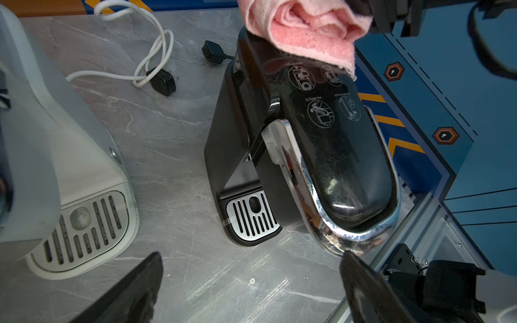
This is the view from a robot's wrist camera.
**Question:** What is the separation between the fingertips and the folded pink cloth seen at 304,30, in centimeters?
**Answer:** 15.9

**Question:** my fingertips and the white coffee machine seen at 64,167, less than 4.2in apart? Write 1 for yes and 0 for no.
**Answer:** 0

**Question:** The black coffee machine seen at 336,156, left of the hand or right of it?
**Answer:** right

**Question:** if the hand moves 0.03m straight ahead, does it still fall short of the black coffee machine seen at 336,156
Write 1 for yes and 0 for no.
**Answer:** 1

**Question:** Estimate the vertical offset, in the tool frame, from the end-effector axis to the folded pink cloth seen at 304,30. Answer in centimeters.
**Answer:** up: 10.8

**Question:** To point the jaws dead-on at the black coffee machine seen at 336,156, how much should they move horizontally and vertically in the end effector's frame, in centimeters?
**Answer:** right: 5.7 / up: 3.3

